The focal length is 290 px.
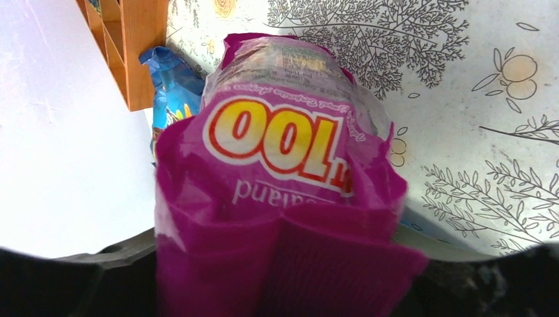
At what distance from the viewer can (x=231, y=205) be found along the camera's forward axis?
0.074 metres

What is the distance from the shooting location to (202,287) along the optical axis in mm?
64

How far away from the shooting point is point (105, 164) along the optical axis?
22.86 inches

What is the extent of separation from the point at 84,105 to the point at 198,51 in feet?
1.228

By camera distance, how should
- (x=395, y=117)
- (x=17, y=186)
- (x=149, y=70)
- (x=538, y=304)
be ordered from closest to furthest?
1. (x=538, y=304)
2. (x=395, y=117)
3. (x=149, y=70)
4. (x=17, y=186)

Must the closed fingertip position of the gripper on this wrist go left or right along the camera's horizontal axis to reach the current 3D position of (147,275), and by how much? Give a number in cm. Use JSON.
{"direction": "left", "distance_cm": 3.1}

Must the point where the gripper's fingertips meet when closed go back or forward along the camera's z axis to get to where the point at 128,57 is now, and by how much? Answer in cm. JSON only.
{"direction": "forward", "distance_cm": 19.5}

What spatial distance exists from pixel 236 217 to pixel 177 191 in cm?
1.7

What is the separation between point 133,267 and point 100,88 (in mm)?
602

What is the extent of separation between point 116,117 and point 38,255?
30.1 centimetres

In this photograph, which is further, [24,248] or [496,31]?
[24,248]

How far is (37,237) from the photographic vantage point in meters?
0.534

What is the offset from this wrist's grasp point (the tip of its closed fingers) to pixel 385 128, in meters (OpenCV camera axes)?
(0.056, -0.036, 0.002)

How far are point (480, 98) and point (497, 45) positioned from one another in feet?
0.066

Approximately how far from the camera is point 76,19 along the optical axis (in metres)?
0.499

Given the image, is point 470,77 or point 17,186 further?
point 17,186

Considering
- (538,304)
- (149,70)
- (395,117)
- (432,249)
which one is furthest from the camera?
(149,70)

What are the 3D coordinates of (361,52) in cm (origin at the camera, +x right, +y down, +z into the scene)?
(4.2, -5.8, 15.2)

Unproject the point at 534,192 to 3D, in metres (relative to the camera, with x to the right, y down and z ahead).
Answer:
(0.101, 0.012, 0.113)

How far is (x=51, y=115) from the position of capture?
0.508 m

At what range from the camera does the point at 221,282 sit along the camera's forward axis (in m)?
0.065

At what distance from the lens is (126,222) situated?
24.87 inches

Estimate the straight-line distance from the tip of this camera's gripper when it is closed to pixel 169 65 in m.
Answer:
0.241

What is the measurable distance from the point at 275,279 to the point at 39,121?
2.022 feet

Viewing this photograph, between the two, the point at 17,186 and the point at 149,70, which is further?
the point at 17,186

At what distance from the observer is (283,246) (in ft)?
0.214

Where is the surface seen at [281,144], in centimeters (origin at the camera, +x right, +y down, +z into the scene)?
(0.0, -0.5, 8.0)
